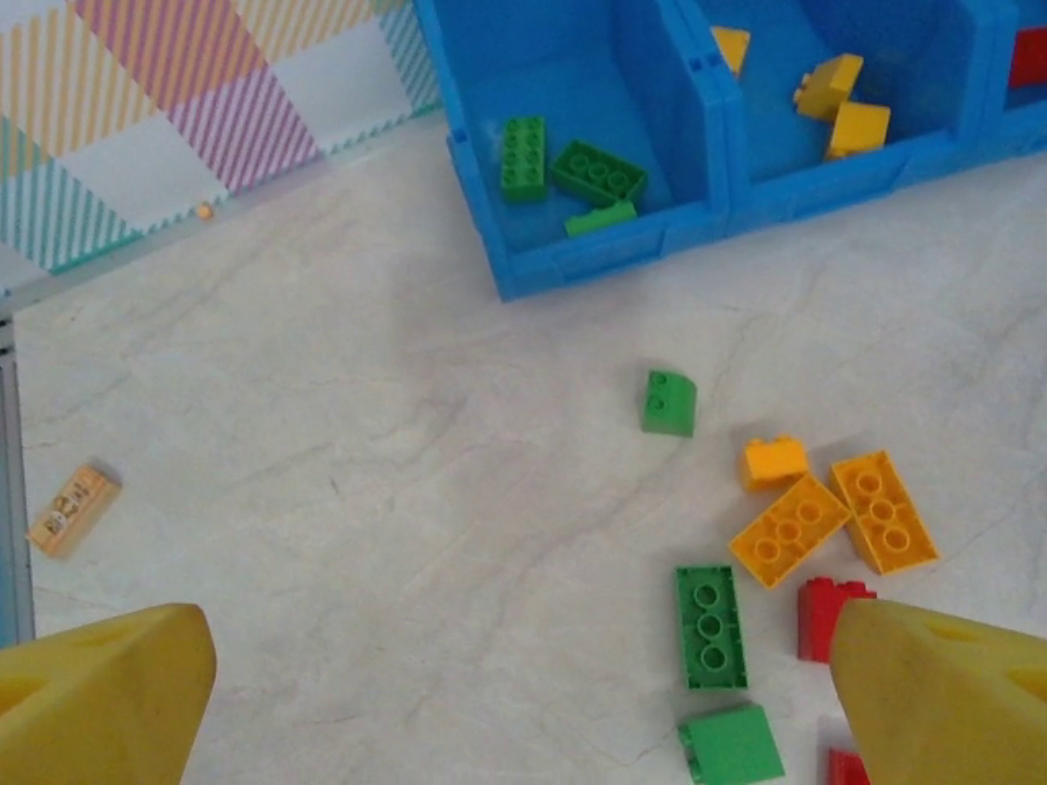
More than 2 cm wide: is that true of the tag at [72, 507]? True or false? true
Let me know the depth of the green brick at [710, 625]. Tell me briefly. It's 34.7 cm away.
